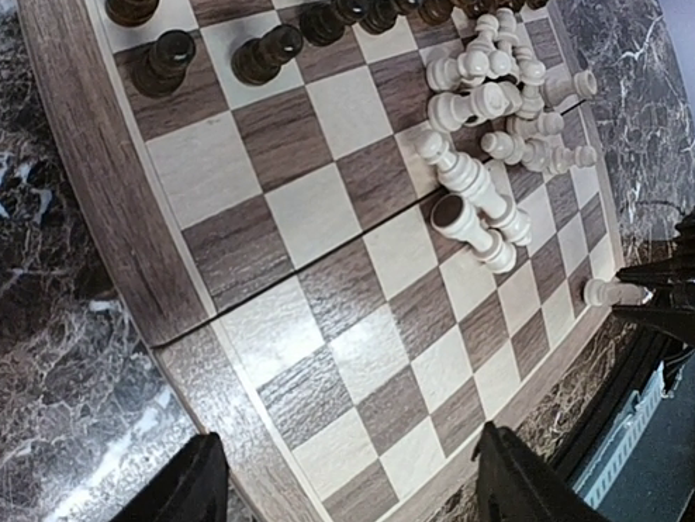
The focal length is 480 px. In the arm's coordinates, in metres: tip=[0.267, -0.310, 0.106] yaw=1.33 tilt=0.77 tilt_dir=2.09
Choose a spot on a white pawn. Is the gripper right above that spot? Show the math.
White pawn: at (455, 218)
Where the gripper would land: (233, 381)
Error right in the picture ≈ 0.086 m
Error up in the picture ≈ 0.054 m
Picture right, in the arm's axes = (cos(yaw), sin(yaw)) = (cos(1.33), sin(1.33)) = (0.238, 0.971)
Picture up, in the arm's axes = (-sin(yaw), cos(yaw)) = (-0.971, 0.238)
Move = error right × picture right + error up × picture up = 0.086 × (0.238, 0.971) + 0.054 × (-0.971, 0.238) = (-0.032, 0.096) m
Target = tip + move = (0.267, -0.310) + (-0.032, 0.096) = (0.235, -0.214) m
Length of the move = √((-0.032)² + 0.096²) = 0.101 m
Lined up (within 0.02 m)? 0.101 ≥ 0.02, so no
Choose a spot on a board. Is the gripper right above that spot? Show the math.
Board: at (322, 332)
Where the gripper would land: (233, 381)
Error right in the picture ≈ 0.034 m
Error up in the picture ≈ 0.013 m
Picture right, in the arm's axes = (cos(yaw), sin(yaw)) = (cos(1.33), sin(1.33)) = (0.238, 0.971)
Picture up, in the arm's axes = (-sin(yaw), cos(yaw)) = (-0.971, 0.238)
Move = error right × picture right + error up × picture up = 0.034 × (0.238, 0.971) + 0.013 × (-0.971, 0.238) = (-0.005, 0.036) m
Target = tip + move = (0.267, -0.310) + (-0.005, 0.036) = (0.262, -0.274) m
Length of the move = √((-0.005)² + 0.036²) = 0.036 m
Lined up (within 0.02 m)? 0.036 ≥ 0.02, so no
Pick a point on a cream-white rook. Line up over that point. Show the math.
Cream-white rook: at (486, 103)
Where the gripper would land: (233, 381)
Error right in the picture ≈ 0.094 m
Error up in the picture ≈ 0.098 m
Picture right, in the arm's axes = (cos(yaw), sin(yaw)) = (cos(1.33), sin(1.33)) = (0.238, 0.971)
Picture up, in the arm's axes = (-sin(yaw), cos(yaw)) = (-0.971, 0.238)
Move = error right × picture right + error up × picture up = 0.094 × (0.238, 0.971) + 0.098 × (-0.971, 0.238) = (-0.073, 0.115) m
Target = tip + move = (0.267, -0.310) + (-0.073, 0.115) = (0.194, -0.195) m
Length of the move = √((-0.073)² + 0.115²) = 0.136 m
Lined up already (within 0.02 m)? 0.136 ≥ 0.02, so no
